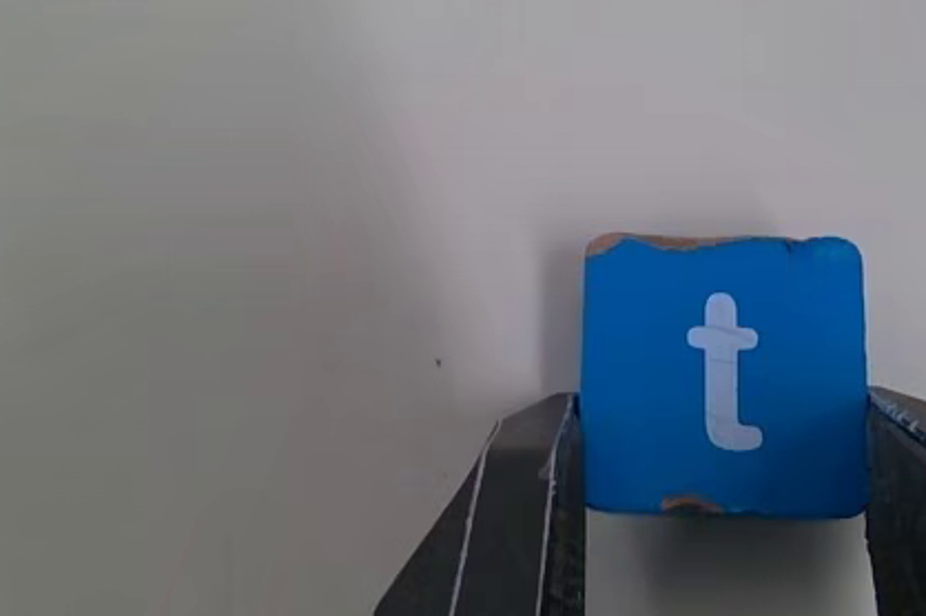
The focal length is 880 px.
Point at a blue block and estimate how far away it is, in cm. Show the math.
Position in the image: (723, 399)
Edges: (583, 375), (865, 378)
Span in the image = sqrt((865 - 583)**2 + (378 - 375)**2) = 282 px
True span ~ 3.1 cm
Depth = focal length * true span / span in the image = 880 * 3.1 / 282 = 9.7 cm
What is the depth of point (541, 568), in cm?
6.8
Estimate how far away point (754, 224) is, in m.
0.113
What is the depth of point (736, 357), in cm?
9.6
